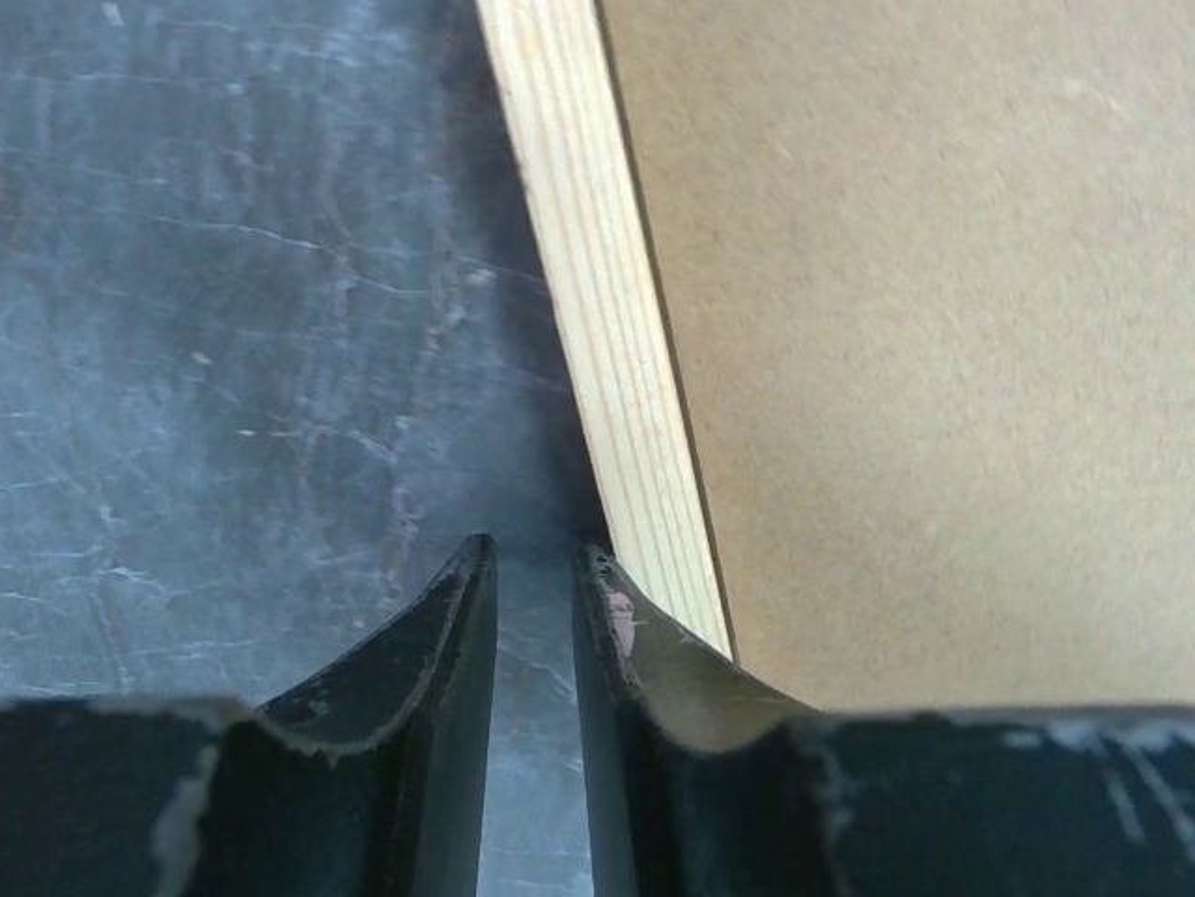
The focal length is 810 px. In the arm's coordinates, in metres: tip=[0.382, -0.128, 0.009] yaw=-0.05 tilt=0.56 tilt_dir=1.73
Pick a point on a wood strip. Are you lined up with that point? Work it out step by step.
Wood strip: at (639, 456)
Spot straight below the gripper: (536, 544)
Gap right in the picture ≈ 0.019 m
Gap up in the picture ≈ 0.020 m
Picture right, in the arm's axes = (cos(yaw), sin(yaw)) = (cos(-0.05), sin(-0.05)) = (0.999, -0.050)
Picture up, in the arm's axes = (-sin(yaw), cos(yaw)) = (0.050, 0.999)
Move = gap right × picture right + gap up × picture up = 0.019 × (0.999, -0.050) + 0.020 × (0.050, 0.999) = (0.020, 0.019) m
Target = tip + move = (0.382, -0.128) + (0.020, 0.019) = (0.402, -0.109) m
Length of the move = √(0.020² + 0.019²) = 0.028 m
Lined up (within 0.02 m)? 0.028 ≥ 0.02, so no
